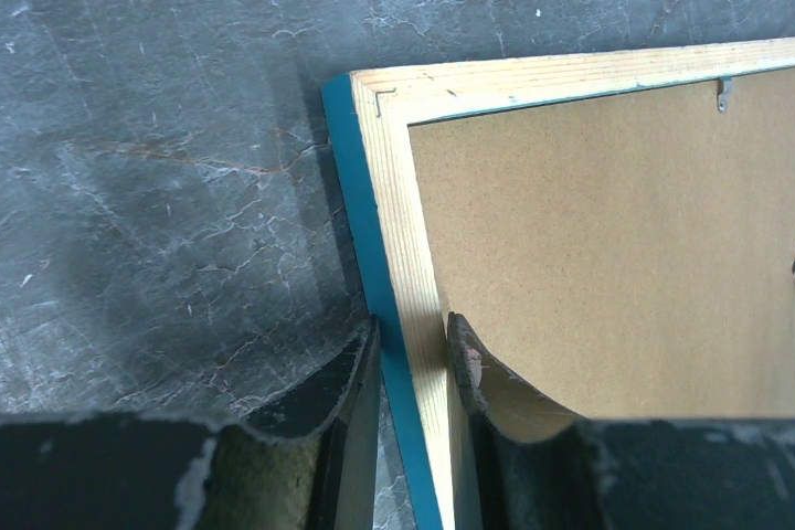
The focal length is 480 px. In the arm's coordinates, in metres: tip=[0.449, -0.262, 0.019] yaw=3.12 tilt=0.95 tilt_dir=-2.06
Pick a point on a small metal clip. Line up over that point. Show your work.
Small metal clip: at (725, 82)
Where the gripper would land: (413, 326)
Error right in the picture ≈ 0.178 m
Error up in the picture ≈ 0.102 m
Picture right, in the arm's axes = (cos(yaw), sin(yaw)) = (cos(3.12), sin(3.12)) = (-1.000, 0.022)
Picture up, in the arm's axes = (-sin(yaw), cos(yaw)) = (-0.022, -1.000)
Move = error right × picture right + error up × picture up = 0.178 × (-1.000, 0.022) + 0.102 × (-0.022, -1.000) = (-0.180, -0.098) m
New position = tip + move = (0.449, -0.262) + (-0.180, -0.098) = (0.269, -0.360) m
Distance to move = √((-0.180)² + (-0.098)²) = 0.205 m
Lined up before moving (within 0.02 m)? 0.205 ≥ 0.02, so no
